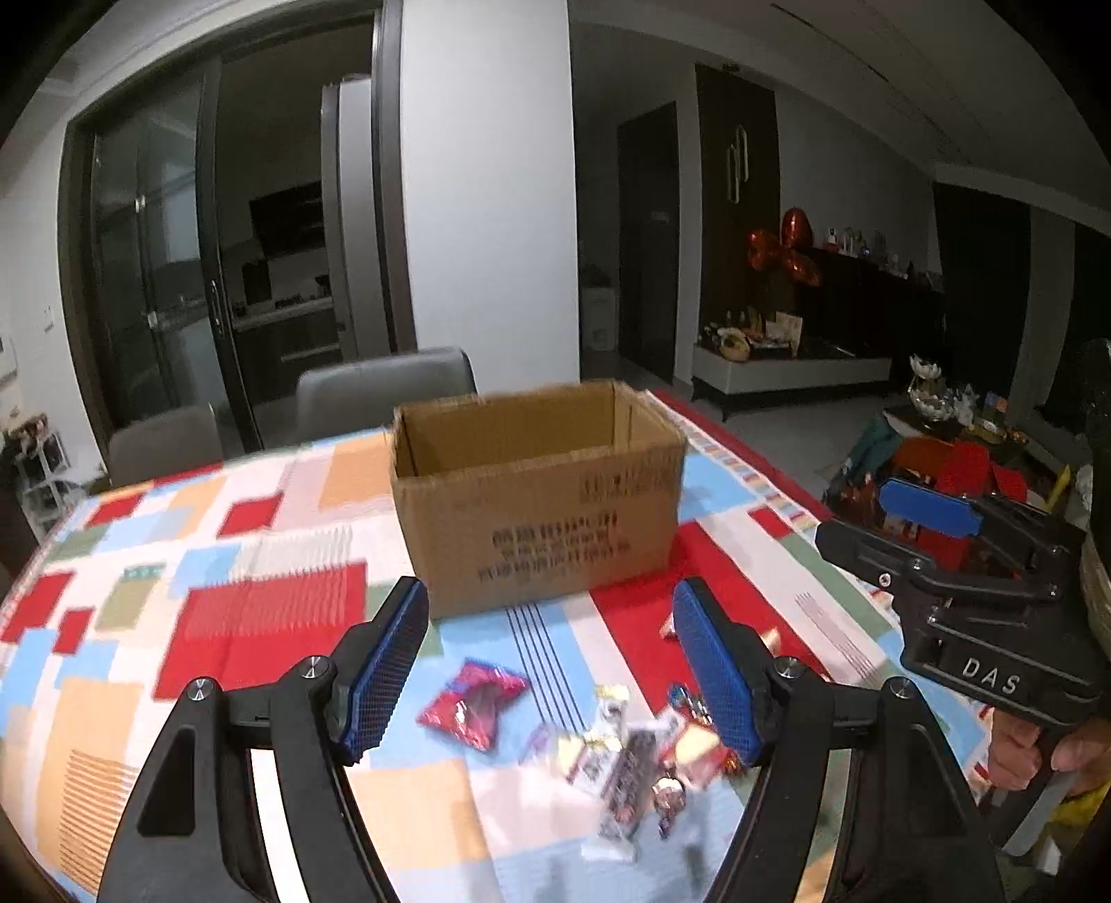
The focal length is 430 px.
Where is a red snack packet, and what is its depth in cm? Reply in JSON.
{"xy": [484, 688], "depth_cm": 28.3}
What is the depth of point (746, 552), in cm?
42.5
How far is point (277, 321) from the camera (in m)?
2.727
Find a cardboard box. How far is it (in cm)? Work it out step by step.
Position in the image: (541, 493)
Edge pixels: (398, 514), (681, 474)
Span in the image = sqrt((681 - 398)^2 + (514 - 474)^2) = 286 px
Physical span: about 22.4 cm
Distance from the camera = focal length * physical span / span in the image = 430 * 22.4 / 286 = 33.7 cm
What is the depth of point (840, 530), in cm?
13.3
